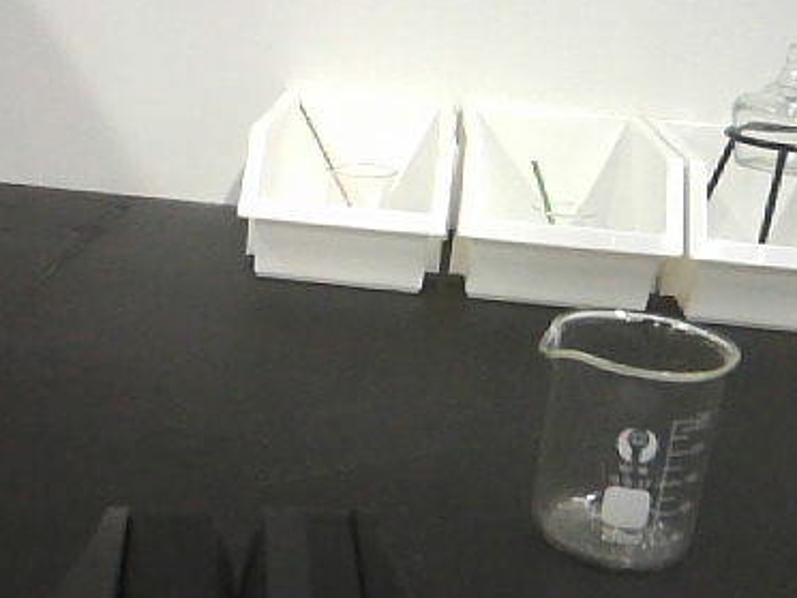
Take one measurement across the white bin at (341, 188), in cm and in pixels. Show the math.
Physical span ≈ 15.2 cm
Opposite edges: (243, 178), (448, 200)
Span in the image = sqrt((448 - 243)^2 + (200 - 178)^2) = 206 px
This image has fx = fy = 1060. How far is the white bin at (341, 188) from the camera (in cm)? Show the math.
Distance from the camera = focal length * physical span / span in the image = 1060 * 15.2 / 206 = 78.2 cm
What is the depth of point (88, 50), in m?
0.99
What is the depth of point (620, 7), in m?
0.92
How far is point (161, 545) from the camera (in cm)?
11.2
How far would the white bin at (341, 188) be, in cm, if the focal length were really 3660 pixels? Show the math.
Distance from the camera = focal length * physical span / span in the image = 3660 * 15.2 / 206 = 270.1 cm
